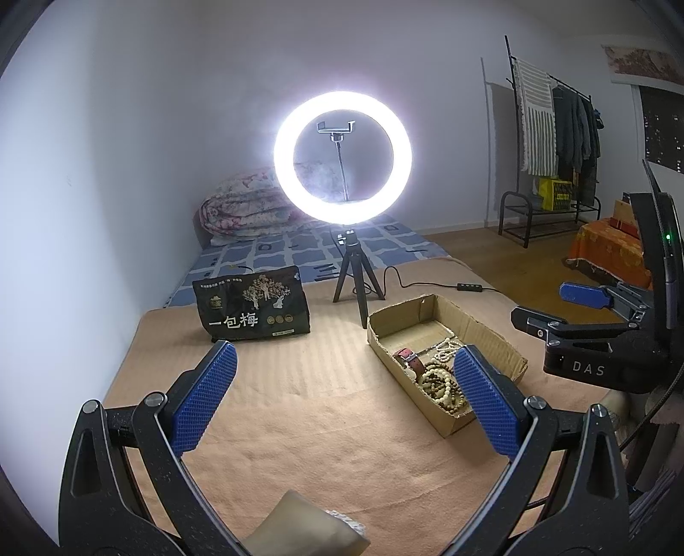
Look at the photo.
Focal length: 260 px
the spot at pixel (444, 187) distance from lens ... 190.0 cm.
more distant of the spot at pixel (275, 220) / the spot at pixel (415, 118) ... The spot at pixel (415, 118).
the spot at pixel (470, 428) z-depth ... 29.7 cm.
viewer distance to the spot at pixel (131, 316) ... 54.3 cm.
